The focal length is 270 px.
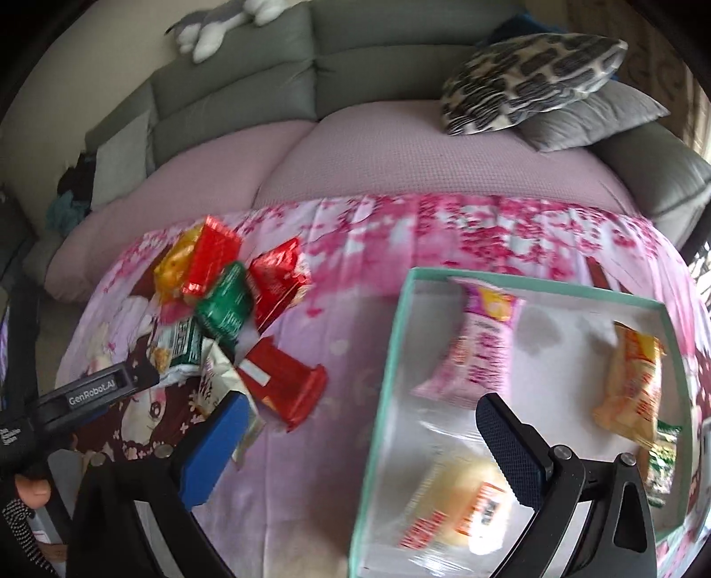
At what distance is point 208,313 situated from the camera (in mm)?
212

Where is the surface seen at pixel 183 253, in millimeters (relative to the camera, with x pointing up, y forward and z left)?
(70, 266, 207)

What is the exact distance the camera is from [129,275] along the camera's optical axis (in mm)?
336

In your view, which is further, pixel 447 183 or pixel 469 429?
pixel 447 183

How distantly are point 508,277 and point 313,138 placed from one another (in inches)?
21.28

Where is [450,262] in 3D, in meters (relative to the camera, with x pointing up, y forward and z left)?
(0.050, 0.253, -0.088)

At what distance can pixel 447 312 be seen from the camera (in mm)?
222

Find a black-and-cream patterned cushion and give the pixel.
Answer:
(529,80)

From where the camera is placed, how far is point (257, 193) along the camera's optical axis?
47.6 centimetres

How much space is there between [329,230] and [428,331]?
17.2 cm

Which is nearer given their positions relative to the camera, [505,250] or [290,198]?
[505,250]

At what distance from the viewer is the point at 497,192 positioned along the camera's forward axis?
0.320m

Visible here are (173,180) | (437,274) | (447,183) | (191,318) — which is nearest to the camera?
(437,274)

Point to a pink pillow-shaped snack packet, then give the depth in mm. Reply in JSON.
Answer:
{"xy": [478, 351], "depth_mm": 160}

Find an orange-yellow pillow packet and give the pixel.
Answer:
(633,387)

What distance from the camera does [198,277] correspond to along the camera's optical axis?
0.808 feet

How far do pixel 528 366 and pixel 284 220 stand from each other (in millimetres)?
323

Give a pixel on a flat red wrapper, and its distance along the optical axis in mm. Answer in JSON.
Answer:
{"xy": [285, 383], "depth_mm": 186}

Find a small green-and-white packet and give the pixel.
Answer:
(662, 458)

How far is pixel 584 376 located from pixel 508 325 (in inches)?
3.71

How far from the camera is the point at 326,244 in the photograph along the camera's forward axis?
0.293 m

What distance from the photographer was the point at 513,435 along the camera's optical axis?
0.243 feet
